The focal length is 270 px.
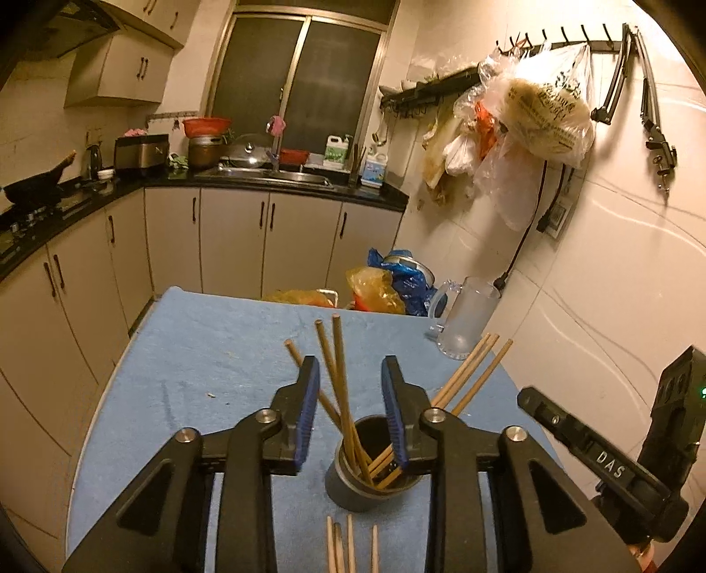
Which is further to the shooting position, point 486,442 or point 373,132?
point 373,132

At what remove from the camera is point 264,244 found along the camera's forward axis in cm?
137.3

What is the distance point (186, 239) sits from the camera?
4.133 feet

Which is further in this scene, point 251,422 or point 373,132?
point 373,132

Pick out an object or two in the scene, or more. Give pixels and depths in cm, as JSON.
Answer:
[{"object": "chopsticks", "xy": [340, 379], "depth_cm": 17.6}, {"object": "blue cloth", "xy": [199, 353], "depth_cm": 36.8}, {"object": "dark cup", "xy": [357, 481], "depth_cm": 18.8}]

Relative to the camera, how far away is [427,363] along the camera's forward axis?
0.478 meters

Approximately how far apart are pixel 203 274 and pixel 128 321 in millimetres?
531

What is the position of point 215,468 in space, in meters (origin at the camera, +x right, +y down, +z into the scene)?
(-0.042, 0.054, 0.064)

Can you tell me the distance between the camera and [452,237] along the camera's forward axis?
0.960 m

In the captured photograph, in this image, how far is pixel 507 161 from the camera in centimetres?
53.3

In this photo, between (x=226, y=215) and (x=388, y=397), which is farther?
(x=226, y=215)

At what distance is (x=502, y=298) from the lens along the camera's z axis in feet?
2.268

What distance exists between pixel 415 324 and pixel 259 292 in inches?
45.68

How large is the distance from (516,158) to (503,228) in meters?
0.229

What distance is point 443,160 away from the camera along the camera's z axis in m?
0.857

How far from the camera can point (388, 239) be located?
1485 millimetres

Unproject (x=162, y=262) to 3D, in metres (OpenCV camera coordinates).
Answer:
(-1.091, -0.182, 1.293)

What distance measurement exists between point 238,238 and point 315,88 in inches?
46.30
